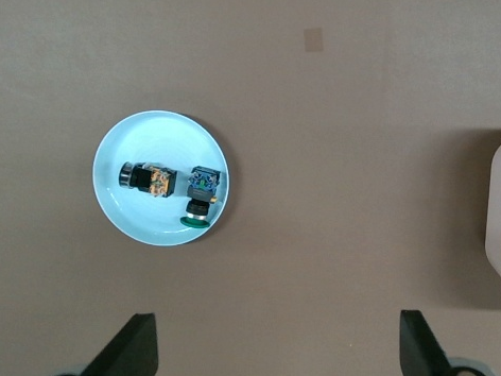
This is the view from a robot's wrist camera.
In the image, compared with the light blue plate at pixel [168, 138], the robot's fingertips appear lower.
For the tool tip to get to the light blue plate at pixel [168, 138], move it 0.178 metres left, 0.062 metres up and 0.399 metres forward.
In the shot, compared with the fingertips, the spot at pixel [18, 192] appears higher.
